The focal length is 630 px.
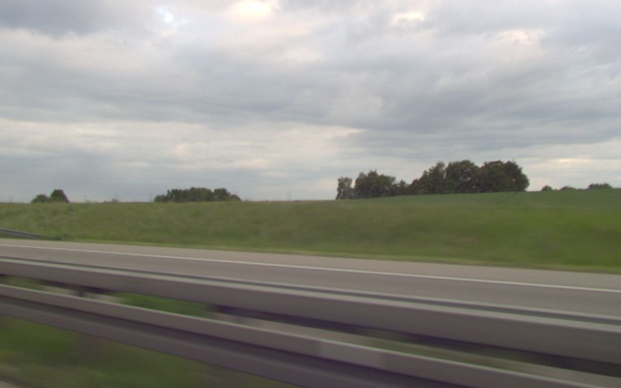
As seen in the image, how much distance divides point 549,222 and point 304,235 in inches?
435

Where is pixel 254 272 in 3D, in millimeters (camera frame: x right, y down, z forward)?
(-1645, 2218, 18355)

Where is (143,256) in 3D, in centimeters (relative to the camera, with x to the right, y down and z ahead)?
(-670, 242, 2520)

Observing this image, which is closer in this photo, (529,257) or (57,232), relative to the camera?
(529,257)

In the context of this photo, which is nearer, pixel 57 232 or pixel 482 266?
pixel 482 266

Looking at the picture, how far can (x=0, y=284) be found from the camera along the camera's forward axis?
11543mm

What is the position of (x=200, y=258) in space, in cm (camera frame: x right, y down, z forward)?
(-414, 235, 2368)

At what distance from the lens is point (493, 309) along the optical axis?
449 inches

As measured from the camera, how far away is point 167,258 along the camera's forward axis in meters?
23.7

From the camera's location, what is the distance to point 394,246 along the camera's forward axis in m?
25.8

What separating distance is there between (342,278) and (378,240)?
9.59 meters

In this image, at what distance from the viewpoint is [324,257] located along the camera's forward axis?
76.5 ft

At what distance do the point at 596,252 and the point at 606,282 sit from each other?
234 inches

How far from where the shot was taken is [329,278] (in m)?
16.8

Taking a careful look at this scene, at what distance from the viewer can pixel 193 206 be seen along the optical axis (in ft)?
143

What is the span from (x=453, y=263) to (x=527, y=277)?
3916 mm

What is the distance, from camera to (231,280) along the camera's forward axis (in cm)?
1640

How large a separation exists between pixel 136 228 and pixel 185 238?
23.5ft

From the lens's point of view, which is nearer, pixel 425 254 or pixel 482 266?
pixel 482 266

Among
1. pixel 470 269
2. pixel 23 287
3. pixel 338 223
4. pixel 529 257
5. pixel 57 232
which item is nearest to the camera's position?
pixel 23 287

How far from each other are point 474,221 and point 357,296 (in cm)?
1468

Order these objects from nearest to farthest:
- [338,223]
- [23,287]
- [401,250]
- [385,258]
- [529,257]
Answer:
[23,287]
[529,257]
[385,258]
[401,250]
[338,223]

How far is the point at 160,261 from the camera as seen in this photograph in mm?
22532
